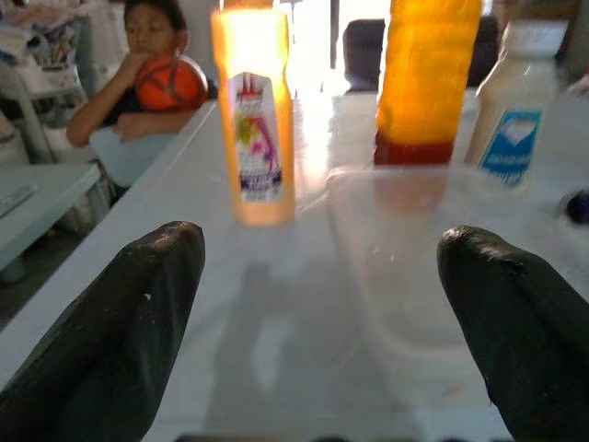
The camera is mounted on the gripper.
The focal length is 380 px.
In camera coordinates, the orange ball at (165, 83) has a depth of 934 millimetres.
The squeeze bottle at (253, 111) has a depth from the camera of 258 millimetres.
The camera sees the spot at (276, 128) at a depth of 267 millimetres.
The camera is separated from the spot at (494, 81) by 300 millimetres.
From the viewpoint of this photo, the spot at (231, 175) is 284 millimetres away.
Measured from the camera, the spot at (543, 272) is 69 millimetres away.
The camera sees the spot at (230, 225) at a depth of 311 millimetres.
